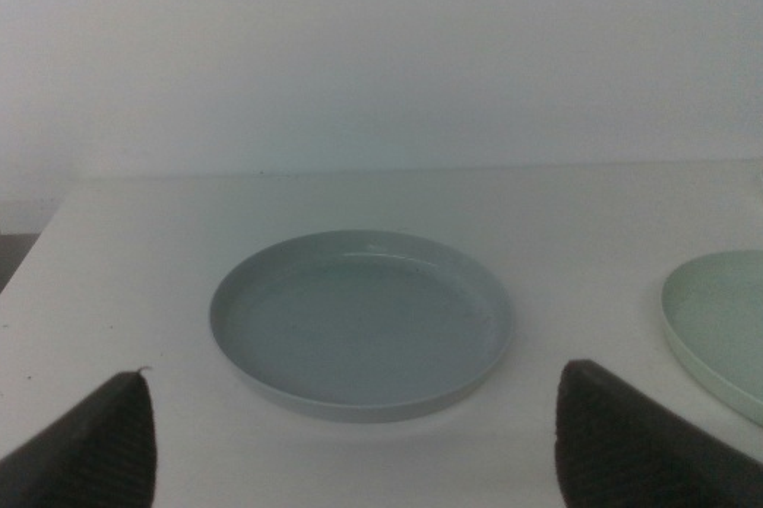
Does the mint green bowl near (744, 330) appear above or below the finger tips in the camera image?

above

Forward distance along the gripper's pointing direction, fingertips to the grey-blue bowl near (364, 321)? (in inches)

10.7

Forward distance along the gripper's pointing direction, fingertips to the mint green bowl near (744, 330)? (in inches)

10.3

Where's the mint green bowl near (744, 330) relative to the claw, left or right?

right

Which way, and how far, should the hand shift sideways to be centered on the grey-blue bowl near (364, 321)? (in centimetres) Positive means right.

1.6

